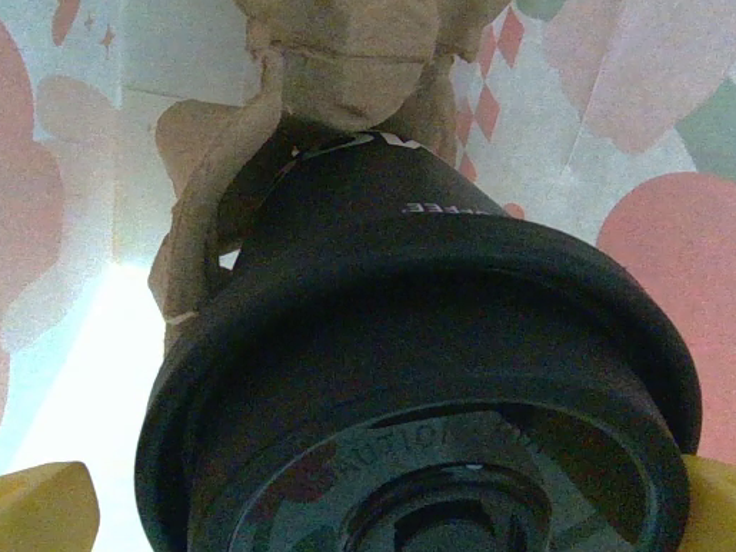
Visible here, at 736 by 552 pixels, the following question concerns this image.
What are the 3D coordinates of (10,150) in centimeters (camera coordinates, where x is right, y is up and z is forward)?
(-11.5, 4.0, 17.8)

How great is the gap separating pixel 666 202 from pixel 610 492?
0.557ft

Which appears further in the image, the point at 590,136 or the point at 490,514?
the point at 590,136

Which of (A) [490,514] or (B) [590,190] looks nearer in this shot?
(A) [490,514]

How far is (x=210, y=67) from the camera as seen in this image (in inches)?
6.74

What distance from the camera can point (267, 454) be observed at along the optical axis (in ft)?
0.226

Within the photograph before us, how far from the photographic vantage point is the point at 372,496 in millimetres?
74

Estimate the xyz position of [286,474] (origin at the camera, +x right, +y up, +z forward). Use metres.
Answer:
(-0.011, -0.026, 0.073)

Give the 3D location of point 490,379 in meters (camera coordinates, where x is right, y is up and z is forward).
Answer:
(0.015, -0.013, 0.067)

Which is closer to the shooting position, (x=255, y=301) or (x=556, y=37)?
(x=255, y=301)

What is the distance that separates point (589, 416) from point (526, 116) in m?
0.144

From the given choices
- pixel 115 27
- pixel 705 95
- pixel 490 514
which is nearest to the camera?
pixel 490 514

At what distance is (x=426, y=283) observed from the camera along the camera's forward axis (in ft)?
0.257

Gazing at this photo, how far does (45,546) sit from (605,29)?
7.77 inches

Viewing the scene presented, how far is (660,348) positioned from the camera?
84mm

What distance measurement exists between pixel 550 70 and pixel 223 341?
15.4 centimetres

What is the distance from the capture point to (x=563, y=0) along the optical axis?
172 millimetres

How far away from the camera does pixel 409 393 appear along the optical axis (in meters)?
0.067

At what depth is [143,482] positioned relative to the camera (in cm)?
8.4

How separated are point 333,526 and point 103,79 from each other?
0.501ft

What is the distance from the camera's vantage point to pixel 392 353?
71 millimetres

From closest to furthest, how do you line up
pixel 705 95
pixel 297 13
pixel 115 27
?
pixel 297 13
pixel 115 27
pixel 705 95
